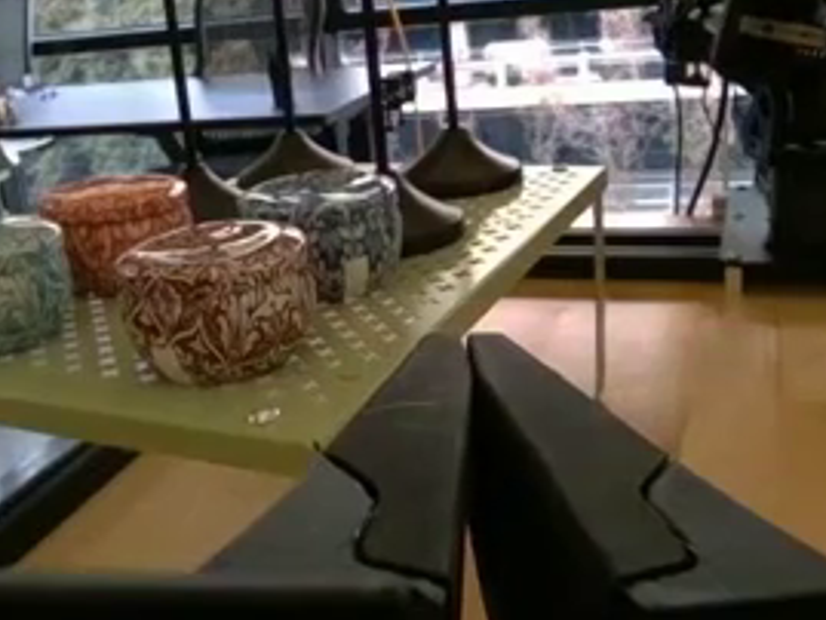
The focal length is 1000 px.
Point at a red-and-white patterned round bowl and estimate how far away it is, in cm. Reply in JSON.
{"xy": [216, 283], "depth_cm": 29.1}
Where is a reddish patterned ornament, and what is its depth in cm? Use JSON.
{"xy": [115, 210], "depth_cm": 38.9}
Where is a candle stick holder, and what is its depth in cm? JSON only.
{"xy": [428, 234], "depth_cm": 41.8}
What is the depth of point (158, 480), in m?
0.543
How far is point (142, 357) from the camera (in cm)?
33.1
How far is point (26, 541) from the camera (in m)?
0.488
